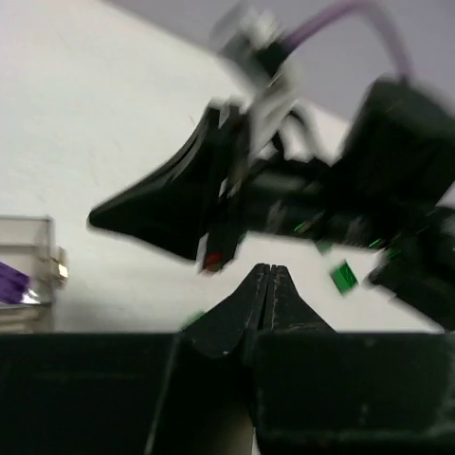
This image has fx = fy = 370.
(1) Give me the depth of the purple lego @ (8, 283). Use millimeters. Reply in plain English.
Solution: Roughly 325mm.
(2) Can you confirm the purple lego @ (8, 283) lies to the right of the end effector?
Solution: no
